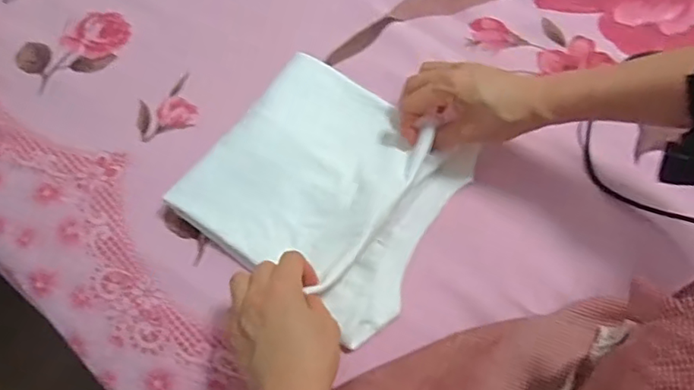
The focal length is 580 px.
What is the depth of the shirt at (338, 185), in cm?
56.6
